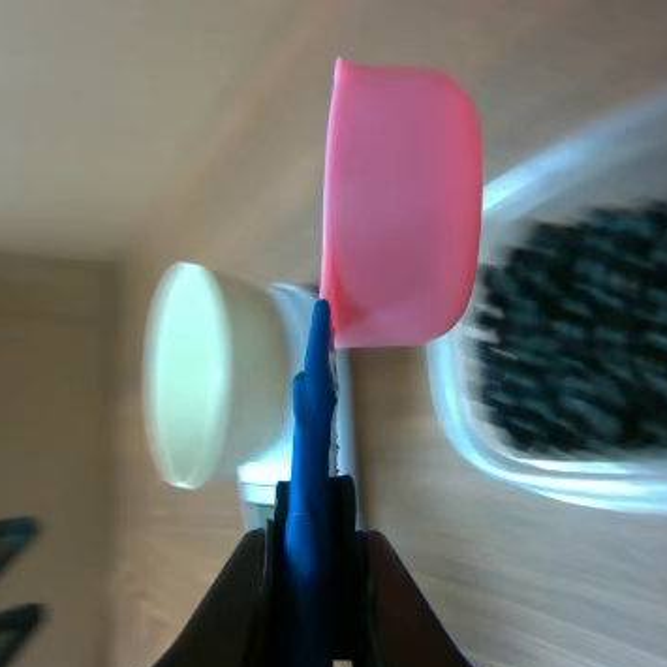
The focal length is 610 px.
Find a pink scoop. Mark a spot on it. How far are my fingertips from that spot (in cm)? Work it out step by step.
Where the fingertips would meet: pixel (317, 561), depth ≈ 9.5 cm
Pink scoop: pixel (406, 143), depth ≈ 13.1 cm
Ahead = object depth − fingertip depth = 13.1 − 9.5 = 3.6 cm
Right of the fingertips ≈ 1.9 cm
Down from the fingertips ≈ -7.7 cm
Straight-line distance = √(ahead² + right² + down²) = √(3.6² + 1.9² + (-7.7)²) = 8.7 cm
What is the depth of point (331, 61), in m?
0.488
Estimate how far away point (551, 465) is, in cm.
21.8
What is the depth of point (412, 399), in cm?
38.7
